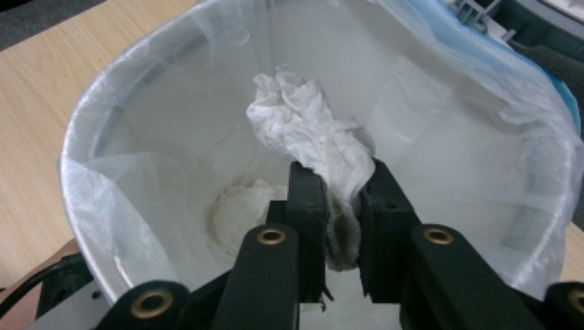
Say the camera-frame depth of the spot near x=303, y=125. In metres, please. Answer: 0.106 m
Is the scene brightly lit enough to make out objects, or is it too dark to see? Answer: Lit well enough to see
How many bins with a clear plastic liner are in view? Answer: There is one lined bin in view.
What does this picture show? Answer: A black robotic gripper holds a crumpled white tissue or cloth over a bin lined with a translucent plastic bag.
